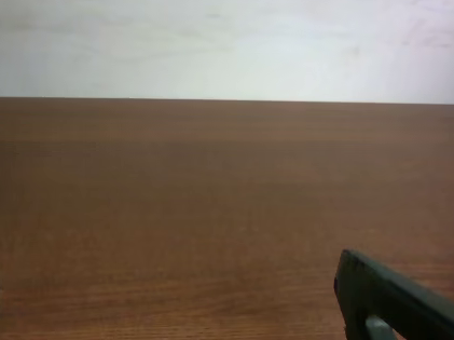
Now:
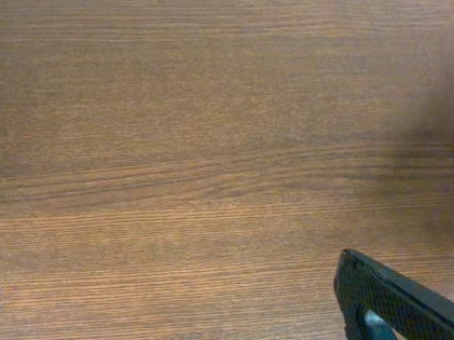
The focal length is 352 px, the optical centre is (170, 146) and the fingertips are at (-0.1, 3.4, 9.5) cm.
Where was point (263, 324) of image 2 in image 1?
out of view
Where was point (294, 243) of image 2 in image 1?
out of view
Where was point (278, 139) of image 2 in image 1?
[285, 261]
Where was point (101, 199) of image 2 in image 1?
[103, 314]
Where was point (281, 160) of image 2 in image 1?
[292, 279]
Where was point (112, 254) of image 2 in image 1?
out of view
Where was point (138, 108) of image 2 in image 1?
[145, 234]
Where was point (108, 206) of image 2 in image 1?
[109, 322]
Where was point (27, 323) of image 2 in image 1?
out of view
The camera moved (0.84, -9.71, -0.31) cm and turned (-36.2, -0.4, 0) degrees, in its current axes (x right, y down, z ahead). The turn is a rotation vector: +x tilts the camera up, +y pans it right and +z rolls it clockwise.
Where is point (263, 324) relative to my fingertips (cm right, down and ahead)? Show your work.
Same point in image 1: out of view, so can't triangulate
Depth by eye ≈ 26.0 cm
Right of the camera ≈ 6.9 cm
Down from the camera ≈ 13.3 cm
Offset = (right, down, depth) - fingertips = (6.9, 13.3, 26.0) - (-0.1, 3.4, 9.5) = (7.0, 9.9, 16.5) cm
Between the fingers? no
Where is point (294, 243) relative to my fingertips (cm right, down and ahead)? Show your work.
Same point in image 1: out of view, so can't triangulate
Depth by eye ≈ 28.5 cm
Right of the camera ≈ 10.2 cm
Down from the camera ≈ 7.9 cm
Offset = (right, down, depth) - fingertips = (10.2, 7.9, 28.5) - (-0.1, 3.4, 9.5) = (10.3, 4.5, 19.0) cm
Between the fingers? no
